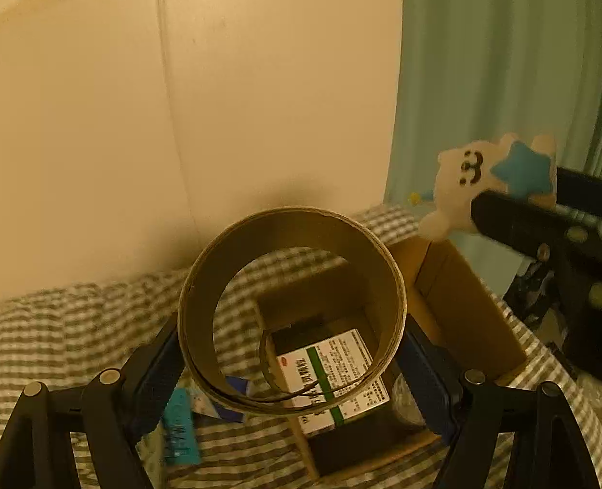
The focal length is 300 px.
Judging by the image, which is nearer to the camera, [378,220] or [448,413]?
[448,413]

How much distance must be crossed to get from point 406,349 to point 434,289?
270mm

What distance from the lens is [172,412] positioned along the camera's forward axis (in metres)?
0.274

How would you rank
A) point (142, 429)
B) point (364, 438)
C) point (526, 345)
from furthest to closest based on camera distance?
point (526, 345) > point (364, 438) > point (142, 429)

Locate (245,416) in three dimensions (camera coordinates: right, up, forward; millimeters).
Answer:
(-58, -184, 273)

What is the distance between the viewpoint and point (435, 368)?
0.080 m

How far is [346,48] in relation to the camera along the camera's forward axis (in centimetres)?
32.4

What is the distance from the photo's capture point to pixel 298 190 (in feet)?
1.430

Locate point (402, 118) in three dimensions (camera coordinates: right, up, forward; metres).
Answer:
(0.166, 0.204, 0.433)

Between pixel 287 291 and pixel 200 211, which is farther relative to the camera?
pixel 200 211

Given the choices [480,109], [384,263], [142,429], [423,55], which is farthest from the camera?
[480,109]

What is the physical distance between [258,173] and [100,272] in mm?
288

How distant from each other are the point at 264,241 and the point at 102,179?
0.300 m

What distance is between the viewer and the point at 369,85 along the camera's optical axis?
370 mm

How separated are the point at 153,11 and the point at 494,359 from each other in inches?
20.39

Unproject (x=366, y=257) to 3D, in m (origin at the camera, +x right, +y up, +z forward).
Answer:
(0.027, -0.006, 0.123)

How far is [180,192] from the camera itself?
0.366 metres

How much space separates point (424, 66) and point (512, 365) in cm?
46.0

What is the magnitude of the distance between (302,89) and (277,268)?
0.235 m

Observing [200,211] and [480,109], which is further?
[480,109]

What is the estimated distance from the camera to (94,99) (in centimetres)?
24.8

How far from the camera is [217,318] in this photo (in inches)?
13.65

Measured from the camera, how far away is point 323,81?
0.345m
